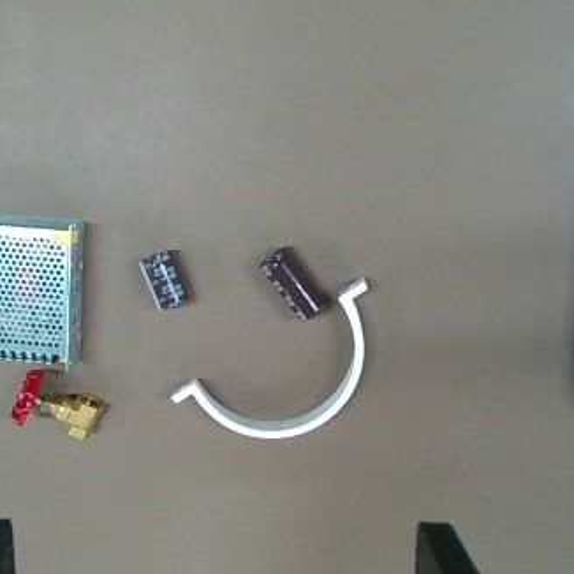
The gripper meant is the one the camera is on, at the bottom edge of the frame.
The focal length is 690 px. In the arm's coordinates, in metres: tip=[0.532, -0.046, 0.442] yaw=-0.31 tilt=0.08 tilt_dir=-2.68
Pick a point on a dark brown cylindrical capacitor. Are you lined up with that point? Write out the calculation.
Dark brown cylindrical capacitor: pixel (284, 272)
Going straight down, the gripper lands at: (276, 297)
Error right in the picture: about 0.008 m
Error up in the picture: about 0.025 m
Picture right, in the arm's axes = (cos(yaw), sin(yaw)) = (cos(-0.31), sin(-0.31)) = (0.952, -0.305)
Picture up, in the arm's axes = (-sin(yaw), cos(yaw)) = (0.305, 0.952)
Move = error right * picture right + error up * picture up = 0.008 * (0.952, -0.305) + 0.025 * (0.305, 0.952) = (0.015, 0.021) m
Goal = tip + move = (0.532, -0.046) + (0.015, 0.021) = (0.547, -0.025) m
Distance to move = sqrt(0.015^2 + 0.021^2) = 0.026 m
Lined up (within 0.02 m)? 0.026 >= 0.02, so no
